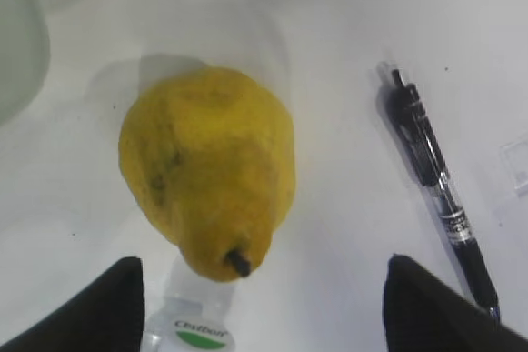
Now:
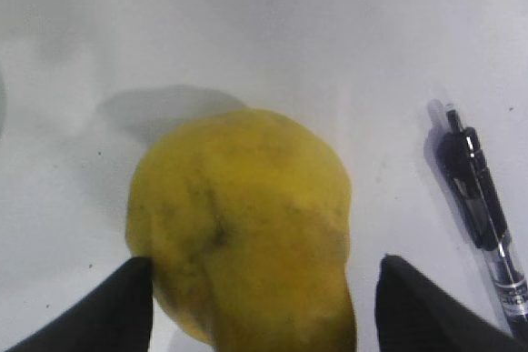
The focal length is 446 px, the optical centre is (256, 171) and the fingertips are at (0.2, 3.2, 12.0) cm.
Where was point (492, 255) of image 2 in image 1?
[435, 190]
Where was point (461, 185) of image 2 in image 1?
[406, 131]
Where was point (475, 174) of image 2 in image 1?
[416, 120]
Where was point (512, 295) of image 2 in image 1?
[452, 224]
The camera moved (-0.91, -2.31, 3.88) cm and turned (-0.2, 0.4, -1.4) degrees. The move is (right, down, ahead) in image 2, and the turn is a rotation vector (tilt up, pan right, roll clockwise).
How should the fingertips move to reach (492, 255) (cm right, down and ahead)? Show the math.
Match in image 1: (435, 190)
Lens distortion: small
With the camera's turn undone = (435, 190) rotated by (0.2, -0.4, 1.4) degrees = (431, 193)
Parallax in y = 193 - 255 = -62 px
Pixels from centre = 193 - 171 = 22 px
Depth = (focal length · move down - pixels from centre · move ahead) / parallax = (446 · (-2.31) - 22 · 3.88) / (-62) = (-1030.26 - 85.36) / (-62) = -1115.62 / (-62) = 18.0 cm
Right of the camera = (x - centre x) · depth / focal length = (492 - 256) · 18.0 / 446 = 9.5 cm
Down from the camera = (y - centre y) · depth / focal length = (255 - 171) · 18.0 / 446 = 3.4 cm
Offset = (right, down, depth) - fingertips = (9.5, 3.4, 18.0) - (0.2, 3.2, 12.0) = (9.3, 0.2, 6.0) cm
Is that point where the fingertips would close? no
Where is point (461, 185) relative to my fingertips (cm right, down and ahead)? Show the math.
Match in image 1: (406, 131)
Lens distortion: small
With the camera's turn undone = (406, 131) rotated by (0.2, -0.4, 1.4) degrees = (404, 133)
Parallax in x = 404 - 461 = -57 px
Pixels from centre = 404 - 256 = 148 px
Depth = (focal length · move right - pixels from centre · move ahead) / parallax = (446 · (-0.91) - 148 · 3.88) / (-57) = (-405.86 - 574.24) / (-57) = -980.1 / (-57) = 17.2 cm
Right of the camera = (x - centre x) · depth / focal length = (461 - 256) · 17.2 / 446 = 7.9 cm
Down from the camera = (y - centre y) · depth / focal length = (185 - 171) · 17.2 / 446 = 0.5 cm
Offset = (right, down, depth) - fingertips = (7.9, 0.5, 17.2) - (0.2, 3.2, 12.0) = (7.7, -2.7, 5.2) cm
Is that point where the fingertips would close? no
